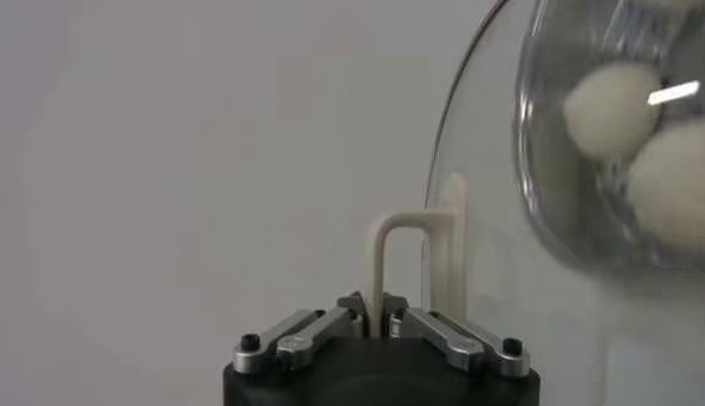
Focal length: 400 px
1. Which one is more distant from the lens: pixel column 82, row 220 or pixel column 602, row 53? Tell me briefly.
Pixel column 82, row 220 is further.
2. How far from the camera would you say pixel column 334, row 261 is? Tell me briefly.
I'd estimate 0.529 meters.
3. Distance of pixel column 443, row 4 relative to pixel column 99, row 193? Tell me briefly.
Close to 0.529 meters.
4. Which is farther away in this picture, pixel column 99, row 193 or pixel column 570, row 140? Tell me briefly.
I think pixel column 99, row 193.
5. How far is pixel column 367, row 85 from me, looking through this camera? Tell me briefly.
The camera is 0.539 meters from pixel column 367, row 85.
6. Tell me how far into the scene pixel column 443, row 4 sits, measured from the camera. Tell me briefly.
0.545 meters from the camera.
